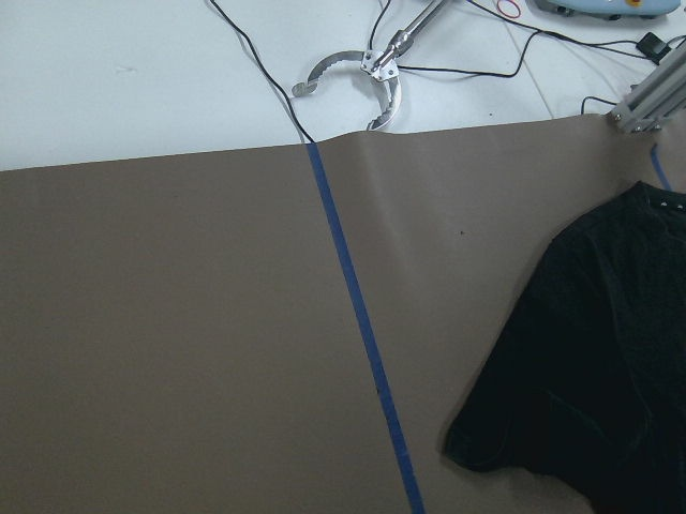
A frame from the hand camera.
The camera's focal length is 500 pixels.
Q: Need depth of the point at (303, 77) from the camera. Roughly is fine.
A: 0.64m
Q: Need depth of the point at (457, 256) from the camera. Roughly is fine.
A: 0.46m
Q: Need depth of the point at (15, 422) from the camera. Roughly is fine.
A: 0.32m
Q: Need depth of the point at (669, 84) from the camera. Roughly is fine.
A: 0.51m
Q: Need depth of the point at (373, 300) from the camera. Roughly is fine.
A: 0.42m
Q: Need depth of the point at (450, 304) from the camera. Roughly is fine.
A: 0.44m
